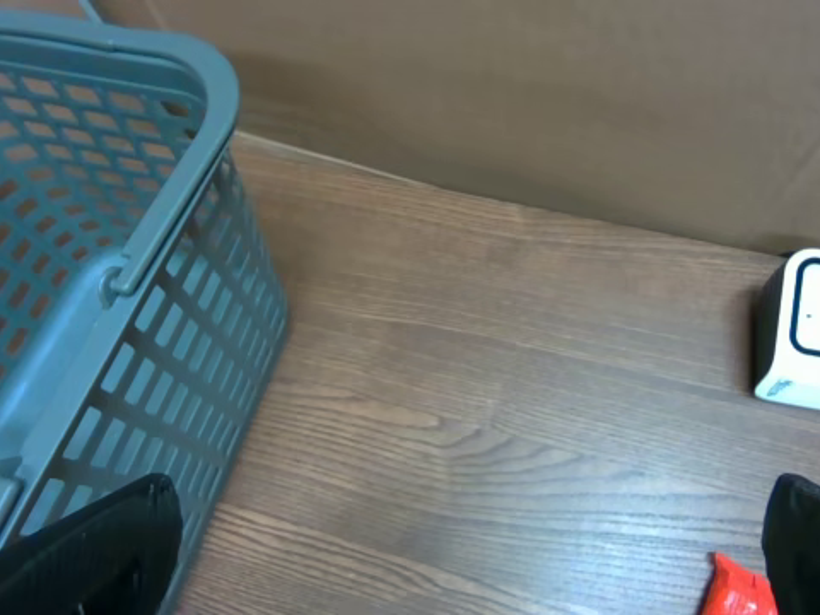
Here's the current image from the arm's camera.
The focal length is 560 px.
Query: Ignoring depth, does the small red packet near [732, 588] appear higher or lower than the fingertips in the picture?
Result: lower
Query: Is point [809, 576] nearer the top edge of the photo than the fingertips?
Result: no
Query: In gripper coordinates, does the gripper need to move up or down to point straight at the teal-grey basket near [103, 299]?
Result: down
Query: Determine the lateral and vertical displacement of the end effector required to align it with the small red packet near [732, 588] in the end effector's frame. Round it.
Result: right: 21 cm, down: 32 cm
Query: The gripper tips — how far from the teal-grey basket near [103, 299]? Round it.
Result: about 26 cm
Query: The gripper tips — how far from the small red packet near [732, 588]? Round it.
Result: about 44 cm
